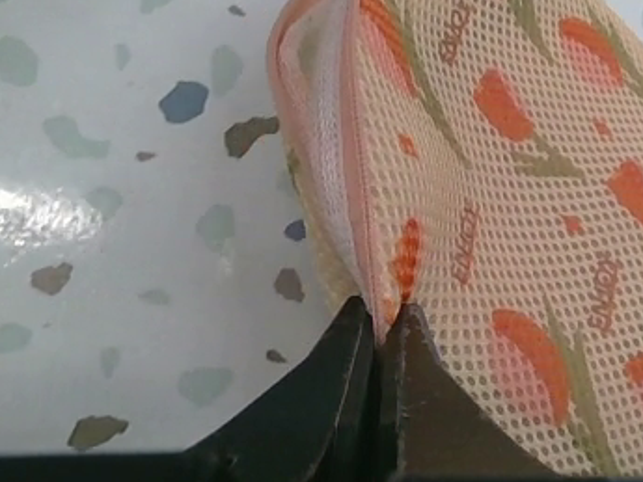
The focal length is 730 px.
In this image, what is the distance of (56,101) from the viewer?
0.730 ft

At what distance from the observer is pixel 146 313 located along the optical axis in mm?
220

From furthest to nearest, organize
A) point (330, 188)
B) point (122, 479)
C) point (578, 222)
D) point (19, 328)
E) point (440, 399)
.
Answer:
point (19, 328)
point (578, 222)
point (330, 188)
point (440, 399)
point (122, 479)

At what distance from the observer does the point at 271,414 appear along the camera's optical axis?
0.090 m

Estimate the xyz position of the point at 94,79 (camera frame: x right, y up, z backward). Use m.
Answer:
(-0.067, 0.049, -0.225)

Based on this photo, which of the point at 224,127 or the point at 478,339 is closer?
the point at 478,339

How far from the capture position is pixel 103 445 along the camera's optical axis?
214 millimetres

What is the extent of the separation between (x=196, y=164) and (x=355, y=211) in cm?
10.2

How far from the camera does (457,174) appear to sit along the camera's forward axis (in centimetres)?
16.9

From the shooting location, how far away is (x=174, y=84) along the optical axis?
0.229 m

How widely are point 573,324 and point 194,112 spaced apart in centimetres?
13.0

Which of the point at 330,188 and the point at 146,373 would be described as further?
the point at 146,373

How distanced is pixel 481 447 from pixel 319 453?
0.017 meters

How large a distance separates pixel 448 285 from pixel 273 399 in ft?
0.235

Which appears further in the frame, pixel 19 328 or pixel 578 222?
pixel 19 328

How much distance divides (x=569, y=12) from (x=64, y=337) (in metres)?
0.170

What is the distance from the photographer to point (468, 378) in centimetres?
15.3

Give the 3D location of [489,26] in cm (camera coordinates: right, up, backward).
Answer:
(4.4, 5.6, -18.3)

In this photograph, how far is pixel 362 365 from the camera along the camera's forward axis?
0.107 meters

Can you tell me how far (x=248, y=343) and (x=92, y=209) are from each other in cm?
6.0

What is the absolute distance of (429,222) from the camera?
0.156 metres

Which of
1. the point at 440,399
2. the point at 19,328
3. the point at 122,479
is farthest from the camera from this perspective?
the point at 19,328

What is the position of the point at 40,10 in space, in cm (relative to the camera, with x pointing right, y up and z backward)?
(-8.3, 6.9, -22.5)
